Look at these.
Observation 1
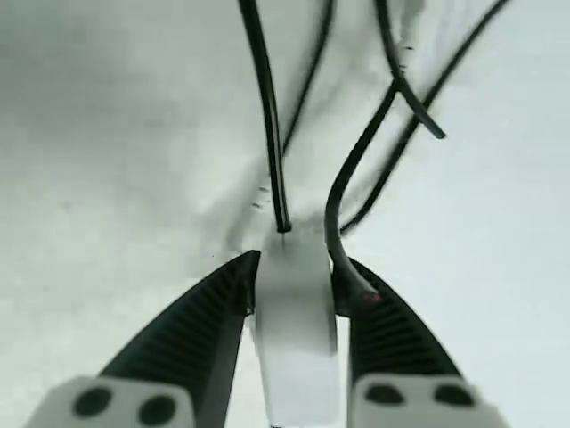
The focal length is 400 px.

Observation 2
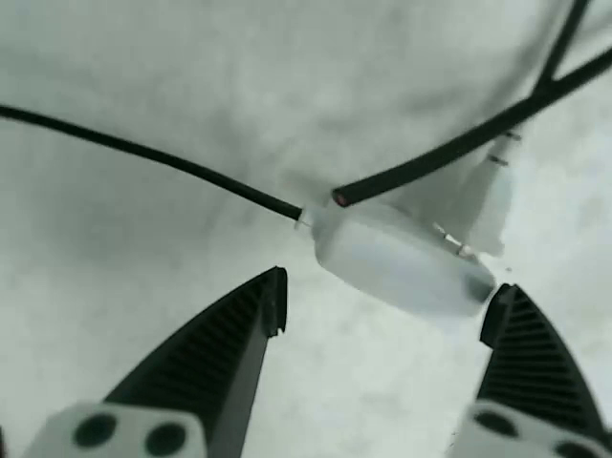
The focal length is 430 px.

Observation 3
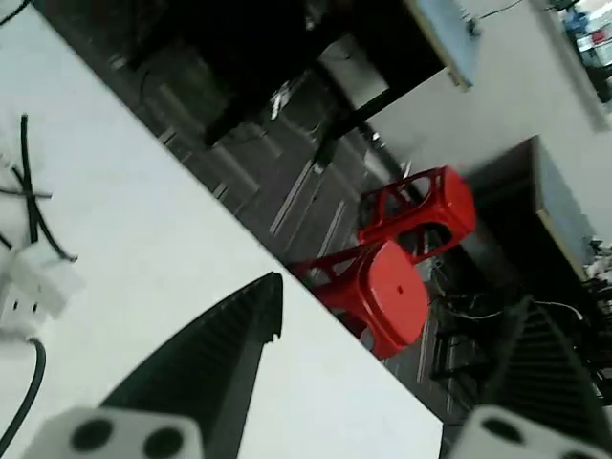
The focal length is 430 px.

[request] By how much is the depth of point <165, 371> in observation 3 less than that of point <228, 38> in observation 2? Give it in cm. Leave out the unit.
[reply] 4.0
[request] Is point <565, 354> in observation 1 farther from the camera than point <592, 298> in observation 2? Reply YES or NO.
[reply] YES
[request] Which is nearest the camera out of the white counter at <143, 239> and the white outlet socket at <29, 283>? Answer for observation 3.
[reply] white outlet socket
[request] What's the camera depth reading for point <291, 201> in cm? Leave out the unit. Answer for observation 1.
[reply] 20.0
